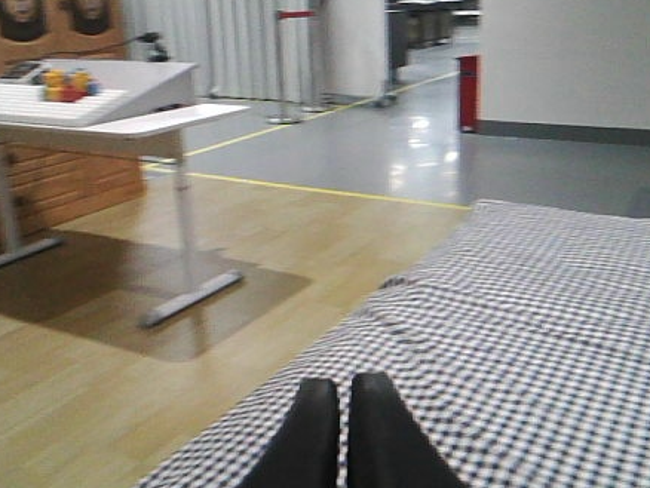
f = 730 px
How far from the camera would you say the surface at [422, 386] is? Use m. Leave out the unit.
1.034
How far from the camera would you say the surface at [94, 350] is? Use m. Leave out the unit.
2.291
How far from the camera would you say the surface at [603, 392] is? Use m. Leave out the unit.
0.998
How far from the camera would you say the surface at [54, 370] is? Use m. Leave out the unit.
2.184
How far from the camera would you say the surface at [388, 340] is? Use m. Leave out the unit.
1.178
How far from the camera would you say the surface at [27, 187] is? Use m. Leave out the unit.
3.406
